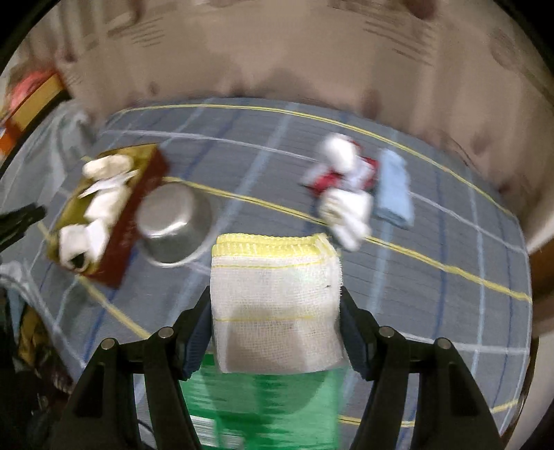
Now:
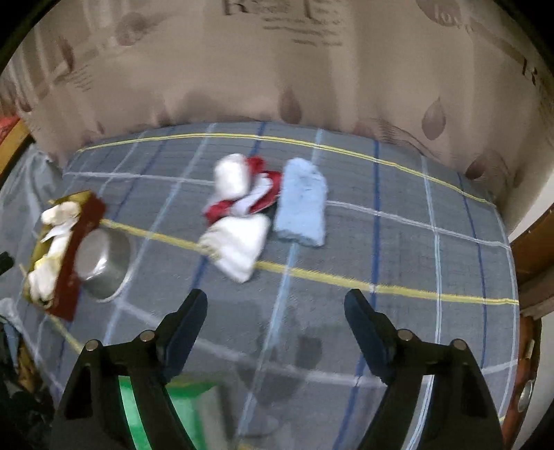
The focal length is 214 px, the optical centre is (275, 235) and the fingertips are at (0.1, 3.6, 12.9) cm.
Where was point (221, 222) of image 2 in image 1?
[335, 193]
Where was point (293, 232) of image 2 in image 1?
[392, 212]
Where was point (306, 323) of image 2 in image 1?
[401, 290]
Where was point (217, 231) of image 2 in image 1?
[337, 200]
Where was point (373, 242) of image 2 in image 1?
[439, 231]
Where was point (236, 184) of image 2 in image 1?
[349, 161]
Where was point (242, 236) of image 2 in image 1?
[356, 208]
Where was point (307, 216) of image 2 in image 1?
[401, 200]
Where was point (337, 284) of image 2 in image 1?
[420, 259]
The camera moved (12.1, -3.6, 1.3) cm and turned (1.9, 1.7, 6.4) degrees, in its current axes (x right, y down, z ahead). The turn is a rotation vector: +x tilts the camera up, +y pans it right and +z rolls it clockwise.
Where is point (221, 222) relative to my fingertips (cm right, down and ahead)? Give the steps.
Match in image 1: (335, 193)
Lens distortion: small
With the camera's turn undone = (335, 193) rotated by (-1.9, -1.7, -6.4) degrees = (323, 195)
Parallax in x = 323 − 221 = 102 px
Pixels from centre = 323 − 275 = 48 px
Depth = (focal length × move right − pixels from centre × move ahead) / parallax = (214 × 12.1 − 48 × 1.3) / 102 = (2589.4 − 62.4) / 102 = 2527 / 102 = 24.8 cm
Right of the camera = (x − centre x) × depth / focal length = (221 − 275) × 24.8 / 214 = -6.3 cm
Down from the camera = (y − centre y) × depth / focal length = (222 − 235) × 24.8 / 214 = -1.5 cm
Offset = (right, down, depth) − fingertips = (-6.3, -1.5, 24.8) − (0.1, 3.6, 12.9) = (-6.4, -5.1, 11.9) cm
Between the fingers? no
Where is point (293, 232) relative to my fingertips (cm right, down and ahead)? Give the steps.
Match in image 1: (392, 212)
Lens distortion: too large to triangulate
Estimated depth ≈ 24.1 cm
Right of the camera = (x − centre x) × depth / focal length = (293 − 275) × 24.1 / 214 = 2.0 cm
Down from the camera = (y − centre y) × depth / focal length = (232 − 235) × 24.1 / 214 = -0.3 cm
Offset = (right, down, depth) − fingertips = (2.0, -0.3, 24.1) − (0.1, 3.6, 12.9) = (1.9, -3.9, 11.2) cm
Between the fingers? no
